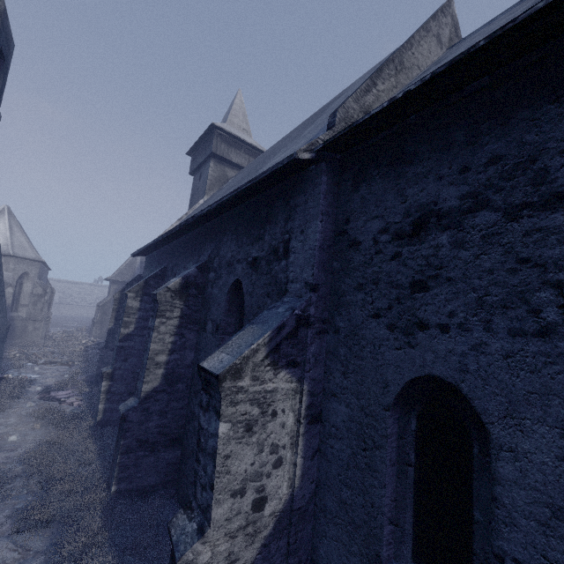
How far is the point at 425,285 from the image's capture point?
313cm

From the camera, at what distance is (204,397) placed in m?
3.67

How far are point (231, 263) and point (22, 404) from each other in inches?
489

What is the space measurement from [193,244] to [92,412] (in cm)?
762

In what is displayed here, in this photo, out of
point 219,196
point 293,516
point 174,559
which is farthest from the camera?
point 219,196

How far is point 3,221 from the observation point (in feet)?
80.5

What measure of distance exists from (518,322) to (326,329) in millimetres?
2280

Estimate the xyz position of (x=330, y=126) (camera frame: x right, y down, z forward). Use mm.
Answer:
(801, -2547, 4617)

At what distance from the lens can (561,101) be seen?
7.95ft

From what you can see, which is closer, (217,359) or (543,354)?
(543,354)

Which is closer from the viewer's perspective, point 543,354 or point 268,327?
point 543,354

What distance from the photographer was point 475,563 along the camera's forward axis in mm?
2582

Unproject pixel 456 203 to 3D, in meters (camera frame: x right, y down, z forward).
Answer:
(1.86, -0.84, 2.99)

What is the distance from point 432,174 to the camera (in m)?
3.26

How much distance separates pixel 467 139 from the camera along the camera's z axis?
3.00 m

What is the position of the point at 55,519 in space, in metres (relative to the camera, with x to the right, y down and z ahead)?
(-4.77, 4.99, 5.93)

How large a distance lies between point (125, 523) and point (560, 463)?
700cm

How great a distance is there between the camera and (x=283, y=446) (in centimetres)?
374

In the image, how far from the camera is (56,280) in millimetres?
74312

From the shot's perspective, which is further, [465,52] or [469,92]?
[469,92]

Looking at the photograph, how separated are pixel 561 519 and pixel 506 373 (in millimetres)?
1028

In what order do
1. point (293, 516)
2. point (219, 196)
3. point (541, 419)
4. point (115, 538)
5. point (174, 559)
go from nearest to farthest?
1. point (541, 419)
2. point (174, 559)
3. point (293, 516)
4. point (115, 538)
5. point (219, 196)

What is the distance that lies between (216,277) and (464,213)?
17.7ft
